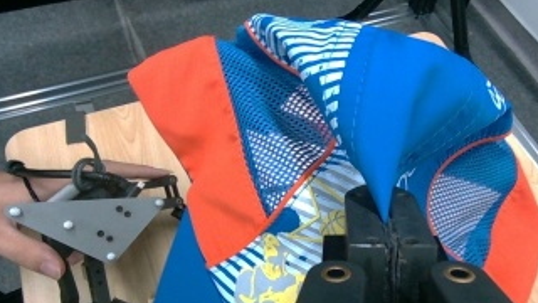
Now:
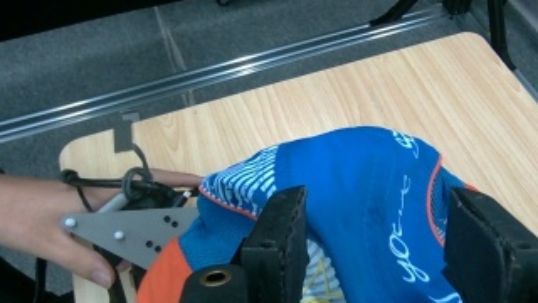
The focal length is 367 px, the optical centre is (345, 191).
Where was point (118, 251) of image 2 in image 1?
[68, 241]
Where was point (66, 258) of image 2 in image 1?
[12, 250]
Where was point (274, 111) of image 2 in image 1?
hidden
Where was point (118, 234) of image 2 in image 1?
[67, 224]
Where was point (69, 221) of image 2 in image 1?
[14, 210]
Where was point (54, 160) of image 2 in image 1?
[1, 152]
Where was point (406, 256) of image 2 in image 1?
moved
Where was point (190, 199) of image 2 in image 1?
[145, 190]
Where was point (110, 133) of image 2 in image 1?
[61, 124]
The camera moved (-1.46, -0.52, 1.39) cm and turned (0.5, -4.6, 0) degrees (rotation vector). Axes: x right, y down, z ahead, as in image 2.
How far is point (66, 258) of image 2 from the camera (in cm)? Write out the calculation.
In image 1: (12, 250)
Lens distortion: small
Without the rotation = (12, 250) rotated by (-0.5, 4.6, 0) degrees = (62, 249)
Disparity in y = 249 − 258 = -9 px, too small to triangulate
Depth by eye ≈ 27.9 cm
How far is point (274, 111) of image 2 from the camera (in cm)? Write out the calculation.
In image 1: hidden, so can't triangulate
Depth by eye ≈ 47.3 cm
